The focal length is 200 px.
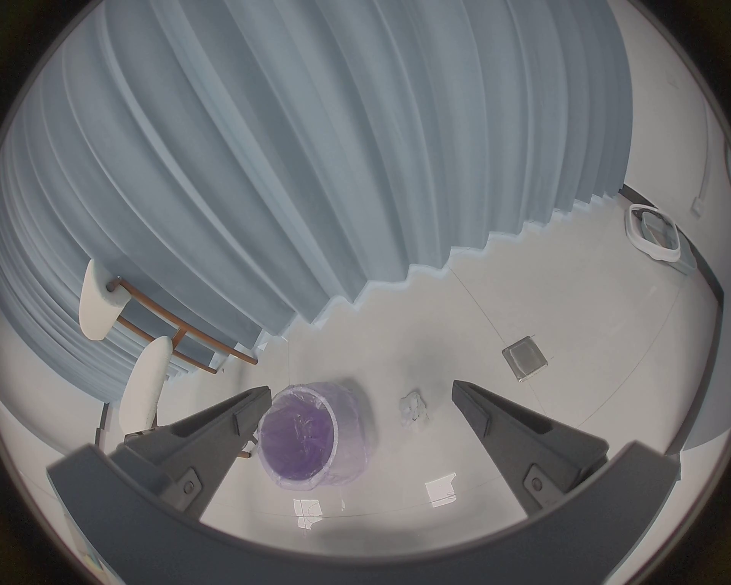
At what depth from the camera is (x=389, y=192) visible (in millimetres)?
559

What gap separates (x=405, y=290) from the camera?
2.672 ft

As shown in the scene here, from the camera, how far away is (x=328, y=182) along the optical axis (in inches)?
21.06

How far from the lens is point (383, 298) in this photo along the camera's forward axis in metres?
0.832

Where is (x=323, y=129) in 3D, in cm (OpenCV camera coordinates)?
(-10.3, -40.8, 40.0)

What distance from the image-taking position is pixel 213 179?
40.2 cm

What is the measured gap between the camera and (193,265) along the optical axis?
1.716 feet

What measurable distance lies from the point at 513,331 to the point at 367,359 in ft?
1.701

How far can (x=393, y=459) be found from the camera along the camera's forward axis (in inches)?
18.18

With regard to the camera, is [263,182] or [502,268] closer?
[263,182]

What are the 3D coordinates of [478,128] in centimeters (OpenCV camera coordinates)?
(34.0, -49.1, 43.1)

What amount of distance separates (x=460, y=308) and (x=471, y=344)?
145 millimetres

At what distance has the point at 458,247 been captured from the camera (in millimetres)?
834

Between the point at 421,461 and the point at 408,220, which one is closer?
the point at 421,461

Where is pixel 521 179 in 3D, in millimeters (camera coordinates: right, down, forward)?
(595, -430, 558)

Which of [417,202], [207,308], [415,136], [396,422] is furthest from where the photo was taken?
[207,308]

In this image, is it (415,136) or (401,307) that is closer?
(415,136)

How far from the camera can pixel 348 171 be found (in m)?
0.483

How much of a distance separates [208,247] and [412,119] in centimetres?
73.2

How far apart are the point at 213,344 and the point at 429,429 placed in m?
0.849

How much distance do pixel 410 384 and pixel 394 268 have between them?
42.7cm

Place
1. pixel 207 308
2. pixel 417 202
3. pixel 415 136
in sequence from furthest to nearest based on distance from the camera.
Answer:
pixel 207 308 → pixel 417 202 → pixel 415 136

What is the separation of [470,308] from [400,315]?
264 millimetres
